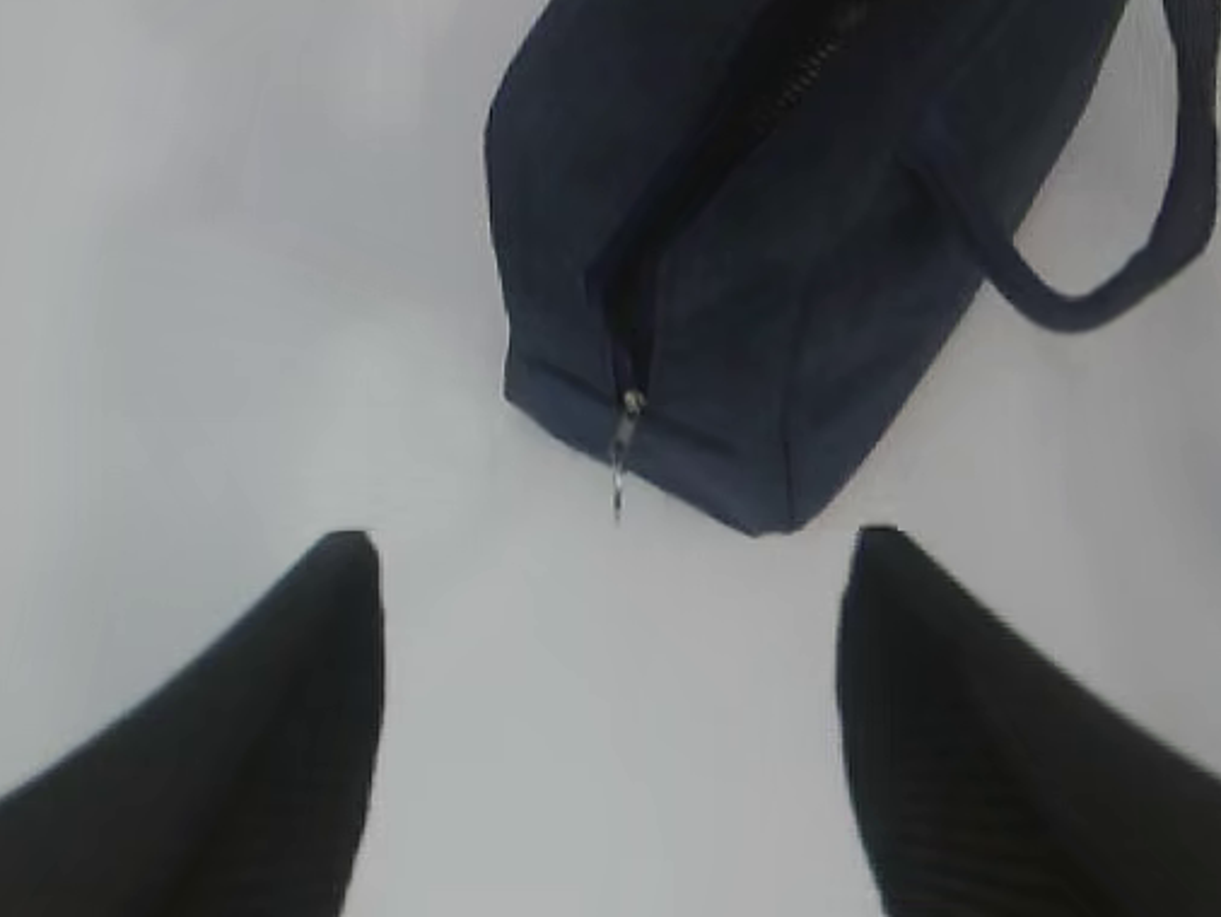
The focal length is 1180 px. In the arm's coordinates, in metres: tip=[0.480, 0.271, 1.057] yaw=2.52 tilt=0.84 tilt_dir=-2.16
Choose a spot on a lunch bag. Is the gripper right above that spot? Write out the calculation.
Lunch bag: pixel (795, 95)
Spot straight below the gripper: (626, 820)
Error right in the picture ≈ 0.046 m
Error up in the picture ≈ 0.166 m
Picture right, in the arm's axes = (cos(yaw), sin(yaw)) = (cos(2.52), sin(2.52)) = (-0.813, 0.582)
Picture up, in the arm's axes = (-sin(yaw), cos(yaw)) = (-0.582, -0.813)
Move = error right · picture right + error up · picture up = 0.046 · (-0.813, 0.582) + 0.166 · (-0.582, -0.813) = (-0.134, -0.108) m
Goal = tip + move = (0.480, 0.271) + (-0.134, -0.108) = (0.346, 0.163) m
Distance to move = √((-0.134)² + (-0.108)²) = 0.172 m
Lined up (within 0.02 m)? 0.172 ≥ 0.02, so no
